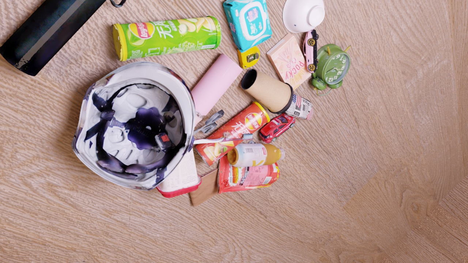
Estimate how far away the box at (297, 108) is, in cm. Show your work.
Edge pixels: (290, 104), (312, 114)
True size parallel to the image plane ~ 7.4 cm
Size in the image = sqrt((312 - 290)**2 + (114 - 104)**2) = 24 px
Focal length ~ 340 px
Distance = focal length * true size / size in the image = 340 * 7.4 / 24 = 104.8 cm
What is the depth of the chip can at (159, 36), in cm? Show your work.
Edge pixels: (113, 43), (220, 28)
True size parallel to the image plane ~ 22.3 cm
Size in the image = sqrt((220 - 113)**2 + (43 - 28)**2) = 108 px
Distance = focal length * true size / size in the image = 340 * 22.3 / 108 = 70.2 cm
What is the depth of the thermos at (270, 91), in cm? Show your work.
Edge pixels: (240, 81), (290, 104)
True size parallel to the image plane ~ 14.7 cm
Size in the image = sqrt((290 - 240)**2 + (104 - 81)**2) = 55 px
Distance = focal length * true size / size in the image = 340 * 14.7 / 55 = 90.9 cm
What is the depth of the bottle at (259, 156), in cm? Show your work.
Edge pixels: (226, 155), (284, 155)
True size parallel to the image plane ~ 17.2 cm
Size in the image = 284 - 226 = 58 px
Distance = focal length * true size / size in the image = 340 * 17.2 / 58 = 100.8 cm
